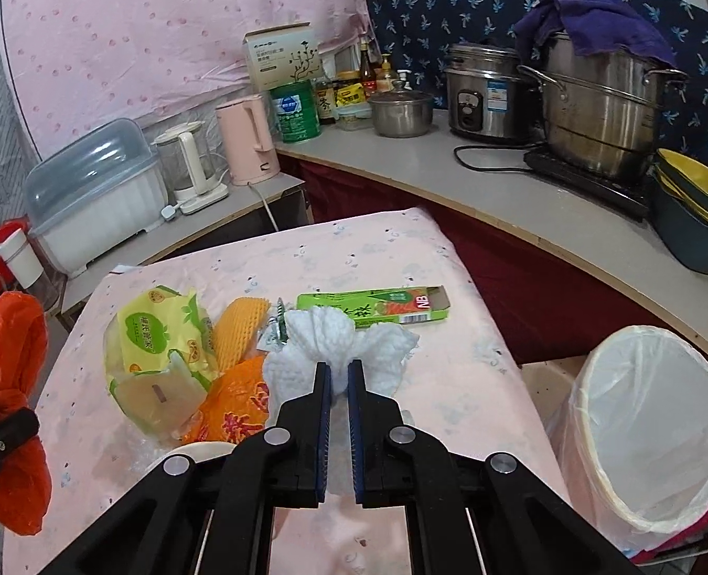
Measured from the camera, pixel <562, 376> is 20.2 inches away.
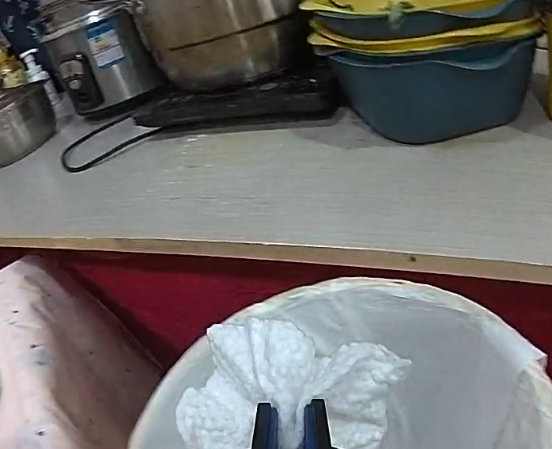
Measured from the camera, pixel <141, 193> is 20.4 inches away.
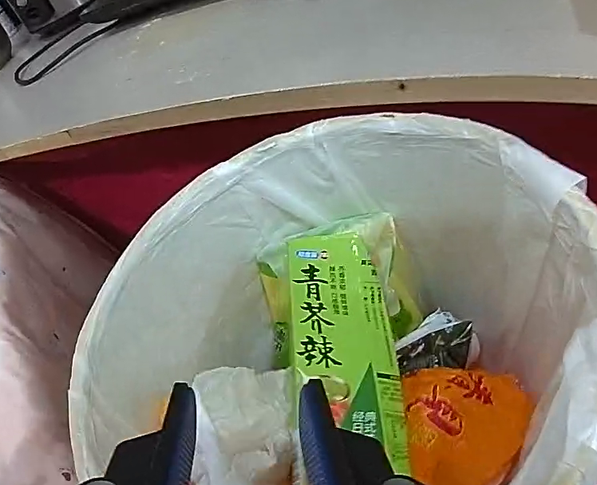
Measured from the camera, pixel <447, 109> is 10.4 inches away.
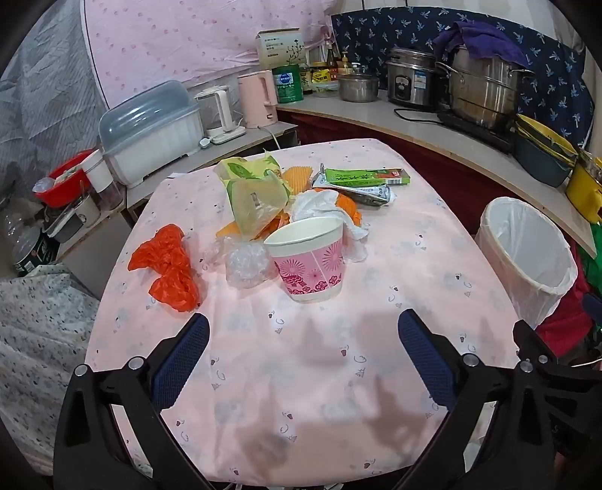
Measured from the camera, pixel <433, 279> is 10.4 inches away.
